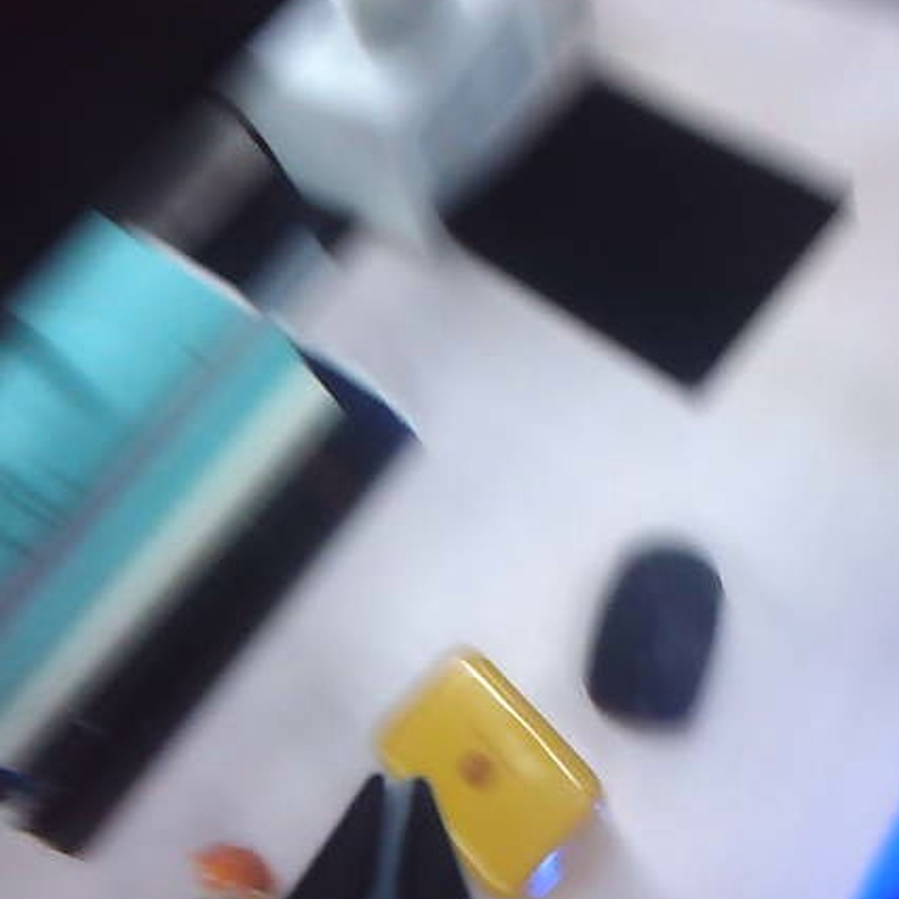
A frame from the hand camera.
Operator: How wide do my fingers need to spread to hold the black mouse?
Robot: around 0.062 meters
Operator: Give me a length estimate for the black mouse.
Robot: around 0.099 meters
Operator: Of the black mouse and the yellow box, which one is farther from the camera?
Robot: the black mouse
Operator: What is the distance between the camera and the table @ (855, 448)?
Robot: around 0.545 meters
